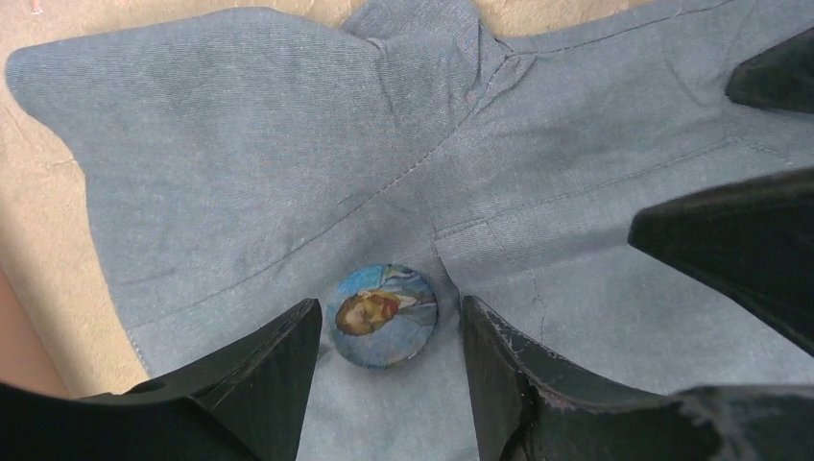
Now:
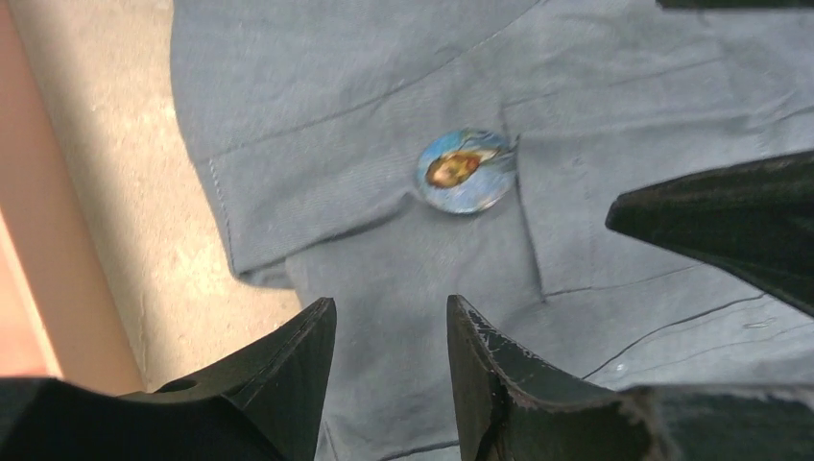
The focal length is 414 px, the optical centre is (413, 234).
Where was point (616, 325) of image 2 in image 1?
hidden
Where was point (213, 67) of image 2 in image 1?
[116, 240]
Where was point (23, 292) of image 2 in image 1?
out of view
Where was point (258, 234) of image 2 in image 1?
hidden
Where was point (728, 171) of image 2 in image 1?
moved
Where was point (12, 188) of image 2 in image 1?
out of view
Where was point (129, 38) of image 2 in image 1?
[48, 204]
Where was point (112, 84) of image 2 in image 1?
[42, 249]
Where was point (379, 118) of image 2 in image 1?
[286, 278]
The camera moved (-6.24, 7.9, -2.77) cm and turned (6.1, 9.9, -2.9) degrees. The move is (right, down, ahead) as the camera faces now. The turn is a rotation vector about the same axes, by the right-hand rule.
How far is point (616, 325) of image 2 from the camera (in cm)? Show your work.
Same point in image 1: hidden, so can't triangulate
Depth ≈ 20.4 cm
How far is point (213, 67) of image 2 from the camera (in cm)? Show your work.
Same point in image 1: (116, 240)
Lens distortion: small
Corrected for the turn = (116, 240) rotated by (-6.1, -9.9, 2.9) degrees = (-13, 269)
Shift in x = -13 − 213 = -226 px
Pixels from centre = -13 − 413 = -426 px
Depth = (focal length × move right − pixels from centre × move ahead) / shift = (414 × (-6.24) − (-426) × (-2.77)) / (-226) = (-2583.36 − 1180.02) / (-226) = -3763.38 / (-226) = 16.7 cm
